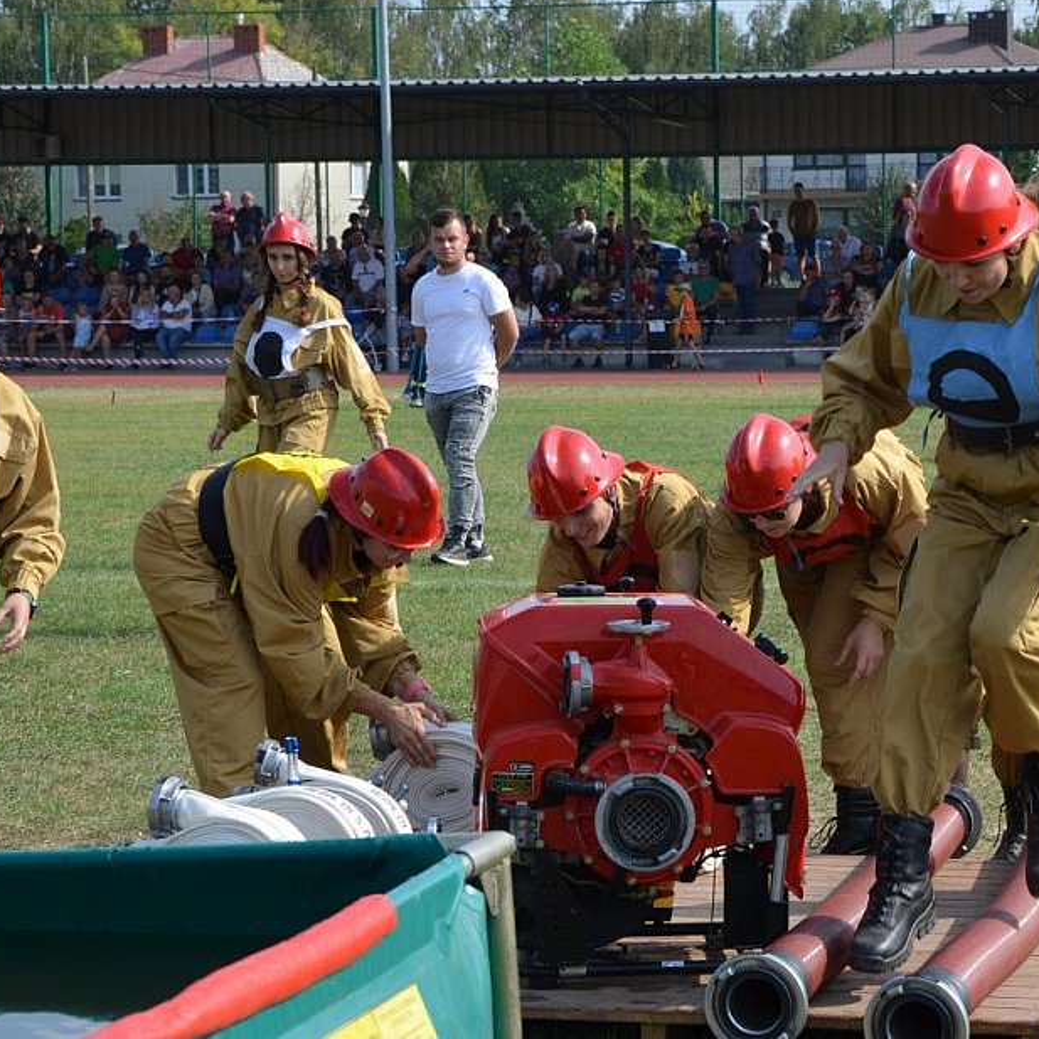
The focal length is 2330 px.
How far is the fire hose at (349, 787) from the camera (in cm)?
569.1
